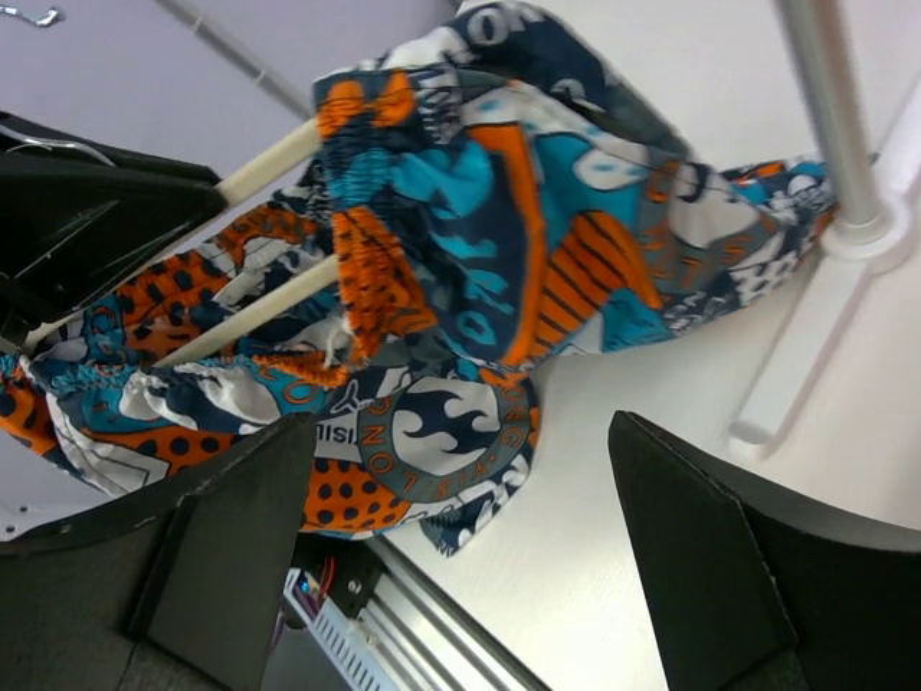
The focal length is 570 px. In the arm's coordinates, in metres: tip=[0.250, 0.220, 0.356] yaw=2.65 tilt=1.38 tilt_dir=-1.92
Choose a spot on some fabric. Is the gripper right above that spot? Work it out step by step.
Fabric: at (513, 215)
Spot straight below the gripper: (754, 550)
Gap right in the picture ≈ -0.010 m
Gap up in the picture ≈ 0.108 m
Picture right, in the arm's axes = (cos(yaw), sin(yaw)) = (cos(2.65), sin(2.65)) = (-0.882, 0.472)
Picture up, in the arm's axes = (-sin(yaw), cos(yaw)) = (-0.472, -0.882)
Move = gap right · picture right + gap up · picture up = -0.010 · (-0.882, 0.472) + 0.108 · (-0.472, -0.882) = (-0.042, -0.100) m
Goal = tip + move = (0.250, 0.220) + (-0.042, -0.100) = (0.208, 0.120) m
Length of the move = √((-0.042)² + (-0.100)²) = 0.108 m
Lined up (within 0.02 m)? 0.108 ≥ 0.02, so no
